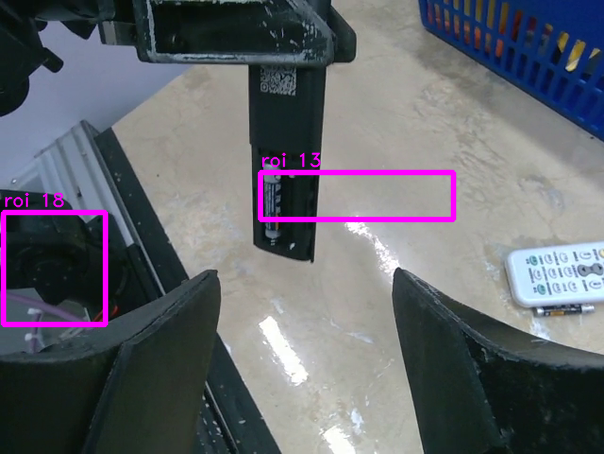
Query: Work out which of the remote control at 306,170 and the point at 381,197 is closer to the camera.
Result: remote control at 306,170
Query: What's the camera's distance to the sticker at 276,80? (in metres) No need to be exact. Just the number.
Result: 0.17
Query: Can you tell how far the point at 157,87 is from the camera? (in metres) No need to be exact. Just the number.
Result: 0.60
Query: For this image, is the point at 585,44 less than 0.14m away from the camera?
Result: no
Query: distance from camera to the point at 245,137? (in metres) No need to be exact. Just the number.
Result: 0.48
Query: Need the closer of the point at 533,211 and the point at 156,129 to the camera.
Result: point at 533,211
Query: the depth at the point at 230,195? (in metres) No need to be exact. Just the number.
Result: 0.45
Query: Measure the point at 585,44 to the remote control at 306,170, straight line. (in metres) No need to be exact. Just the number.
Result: 0.29
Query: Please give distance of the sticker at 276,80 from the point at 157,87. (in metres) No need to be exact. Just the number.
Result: 0.52
